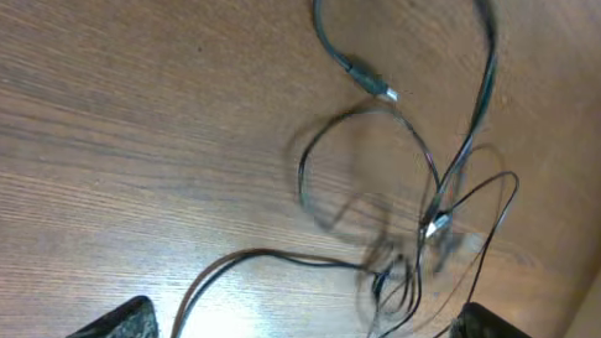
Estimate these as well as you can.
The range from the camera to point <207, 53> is 23.4 centimeters.
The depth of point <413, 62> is 32.5 centimeters.
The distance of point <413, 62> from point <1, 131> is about 27.7 centimeters.
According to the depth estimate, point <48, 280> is 22.6 centimeters from the camera.
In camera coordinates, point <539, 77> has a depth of 44.0 centimeters.
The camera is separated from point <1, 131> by 19.3 centimeters.
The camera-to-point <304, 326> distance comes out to 35.6 centimeters.
